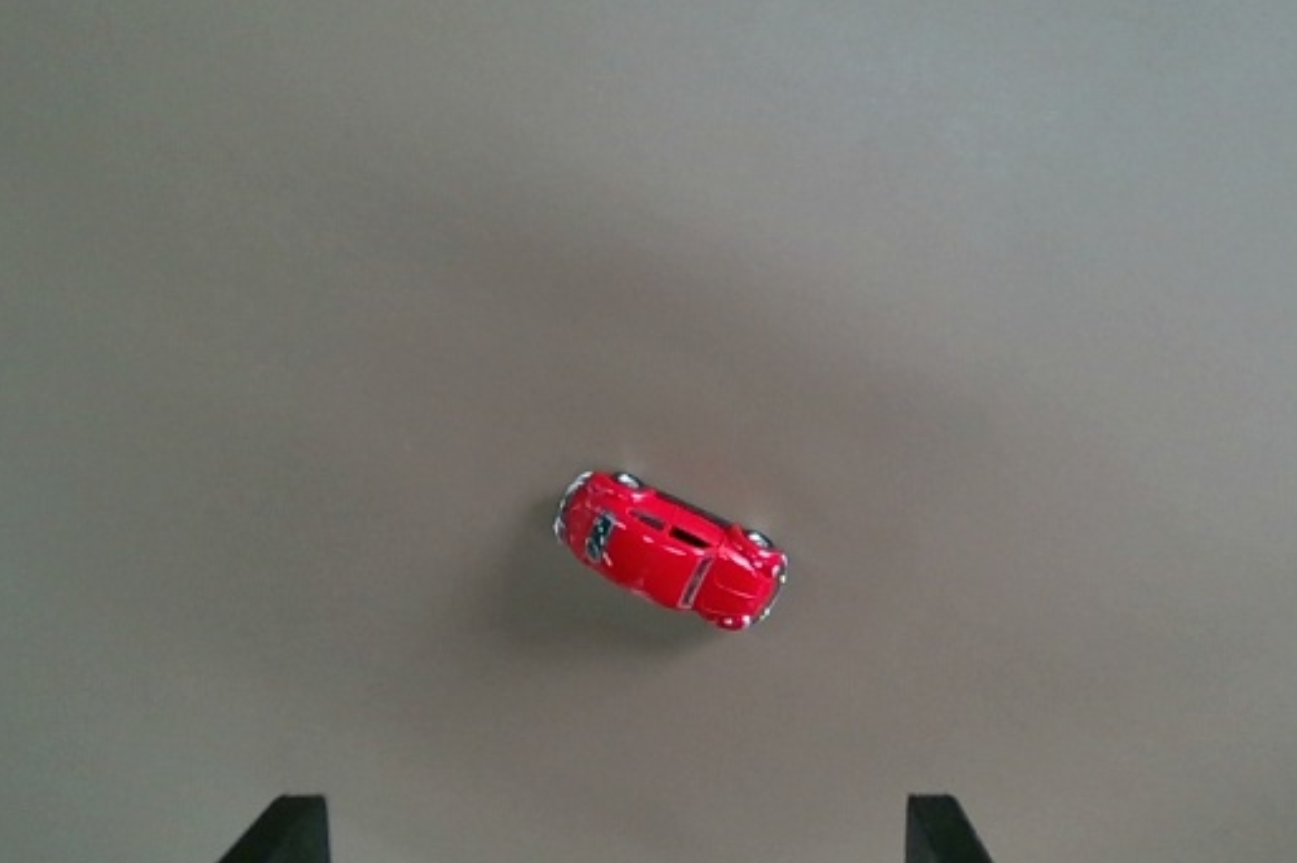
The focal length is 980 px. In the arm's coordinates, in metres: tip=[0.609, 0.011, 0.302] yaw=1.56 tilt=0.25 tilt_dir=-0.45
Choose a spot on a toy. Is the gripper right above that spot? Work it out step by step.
Toy: at (672, 548)
Going straight down, the gripper lands at: (731, 369)
Offset right in the image ≈ -0.024 m
Offset up in the image ≈ -0.073 m
Image right, in the arm's axes = (cos(yaw), sin(yaw)) = (cos(1.56), sin(1.56)) = (0.011, 1.000)
Image up, in the arm's axes = (-sin(yaw), cos(yaw)) = (-1.000, 0.011)
Move = offset right * image right + offset up * image up = -0.024 * (0.011, 1.000) + (-0.073) * (-1.000, 0.011) = (0.073, -0.025) m
Goal = tip + move = (0.609, 0.011) + (0.073, -0.025) = (0.682, -0.014) m
Length of the move = sqrt(0.073^2 + (-0.025)^2) = 0.077 m
Lined up (within 0.02 m)? 0.077 >= 0.02, so no
